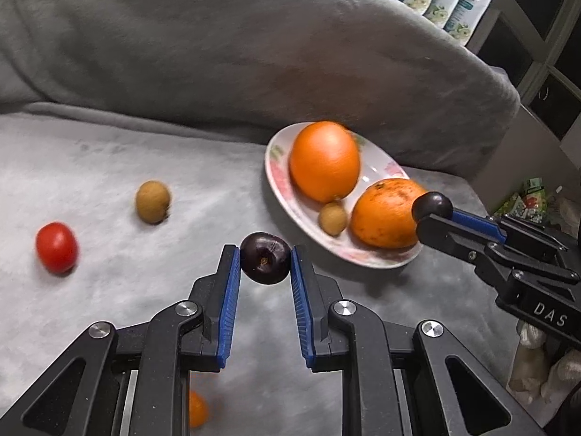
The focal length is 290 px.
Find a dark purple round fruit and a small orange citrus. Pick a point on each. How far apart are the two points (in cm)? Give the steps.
Dark purple round fruit: at (264, 253), depth ≈ 11.9 cm
Small orange citrus: at (324, 156), depth ≈ 23.8 cm
Difference across the image ≈ 7.1 cm
Depth difference = 23.8 − 11.9 = 11.9 cm
Total distance = √(difference across the image² + depth difference²) = √(7.1² + 11.9²) = 13.9 cm
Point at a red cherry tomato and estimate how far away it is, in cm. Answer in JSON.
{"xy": [56, 243], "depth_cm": 14.4}
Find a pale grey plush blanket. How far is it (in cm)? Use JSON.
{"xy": [61, 169], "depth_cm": 20.2}
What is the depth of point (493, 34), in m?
1.019
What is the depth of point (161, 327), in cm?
7.0
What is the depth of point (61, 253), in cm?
14.4
